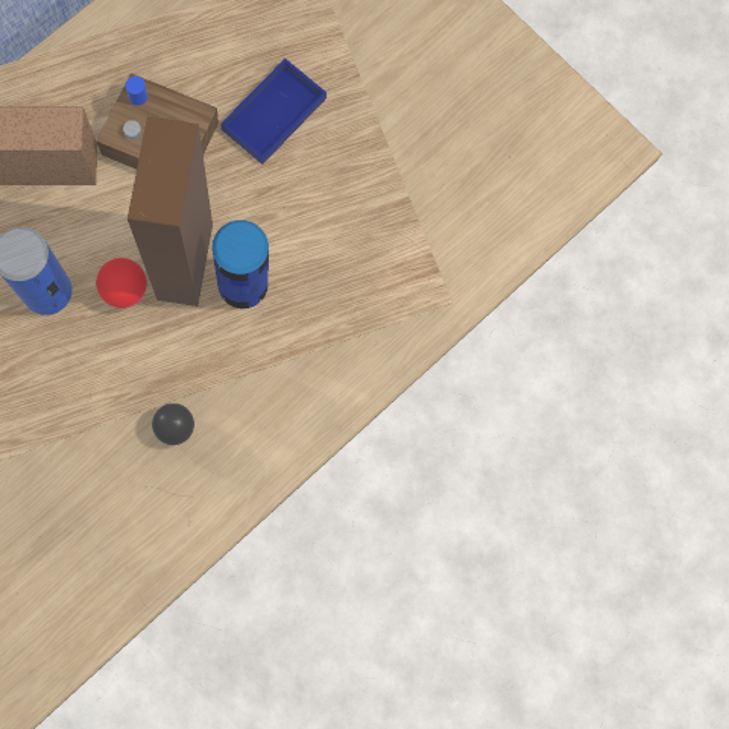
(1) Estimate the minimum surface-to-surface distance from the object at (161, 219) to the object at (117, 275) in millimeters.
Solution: 10
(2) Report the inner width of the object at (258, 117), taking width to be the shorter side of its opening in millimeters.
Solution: 54
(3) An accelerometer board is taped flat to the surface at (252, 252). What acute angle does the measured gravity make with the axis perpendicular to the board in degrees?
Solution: 2
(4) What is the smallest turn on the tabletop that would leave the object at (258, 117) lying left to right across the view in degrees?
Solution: 49
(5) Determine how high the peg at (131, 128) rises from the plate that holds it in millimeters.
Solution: 10
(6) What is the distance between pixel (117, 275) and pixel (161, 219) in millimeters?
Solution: 210
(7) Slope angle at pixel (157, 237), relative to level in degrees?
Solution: 90
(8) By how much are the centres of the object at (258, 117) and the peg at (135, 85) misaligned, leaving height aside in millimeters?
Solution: 144
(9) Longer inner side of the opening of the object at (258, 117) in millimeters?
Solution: 97
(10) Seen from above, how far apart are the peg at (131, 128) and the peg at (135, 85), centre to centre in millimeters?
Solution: 41
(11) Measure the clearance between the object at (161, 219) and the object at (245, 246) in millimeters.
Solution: 16
